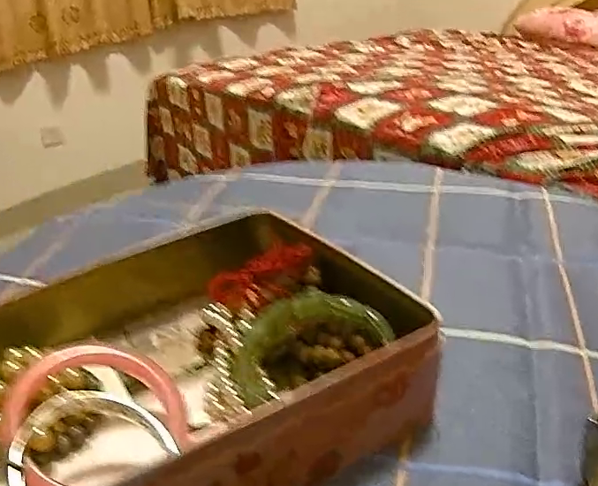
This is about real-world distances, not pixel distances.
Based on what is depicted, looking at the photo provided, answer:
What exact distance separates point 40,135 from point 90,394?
7.229 feet

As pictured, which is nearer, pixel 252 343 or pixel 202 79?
pixel 252 343

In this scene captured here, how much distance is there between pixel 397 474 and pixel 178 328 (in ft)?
0.489

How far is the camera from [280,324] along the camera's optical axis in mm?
242

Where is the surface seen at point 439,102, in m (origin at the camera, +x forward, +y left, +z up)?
(0.754, -0.201, 0.211)

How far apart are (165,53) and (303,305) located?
2303 mm

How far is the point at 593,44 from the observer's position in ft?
5.790

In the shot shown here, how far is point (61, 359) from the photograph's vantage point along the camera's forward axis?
0.706ft

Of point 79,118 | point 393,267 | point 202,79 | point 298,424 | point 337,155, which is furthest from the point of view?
point 79,118

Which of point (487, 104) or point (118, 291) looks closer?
point (118, 291)

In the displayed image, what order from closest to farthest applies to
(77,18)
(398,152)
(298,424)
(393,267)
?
(298,424) < (393,267) < (398,152) < (77,18)

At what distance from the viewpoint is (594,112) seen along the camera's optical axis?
0.765 meters

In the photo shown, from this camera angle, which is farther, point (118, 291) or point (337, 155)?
point (337, 155)

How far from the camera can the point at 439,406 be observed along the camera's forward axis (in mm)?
229

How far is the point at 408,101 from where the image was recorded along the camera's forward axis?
0.782 metres

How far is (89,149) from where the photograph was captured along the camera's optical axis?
2.249 metres

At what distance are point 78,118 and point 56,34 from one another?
40.6 cm

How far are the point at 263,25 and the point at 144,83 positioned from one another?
0.638 metres

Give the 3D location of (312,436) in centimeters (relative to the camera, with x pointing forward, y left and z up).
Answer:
(18.1, -0.5, -6.7)

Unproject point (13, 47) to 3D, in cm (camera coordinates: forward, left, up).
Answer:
(185.3, 106.6, 84.8)

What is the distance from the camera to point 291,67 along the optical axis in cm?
121.5

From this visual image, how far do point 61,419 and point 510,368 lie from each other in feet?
0.701

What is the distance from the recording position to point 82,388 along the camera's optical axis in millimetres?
232
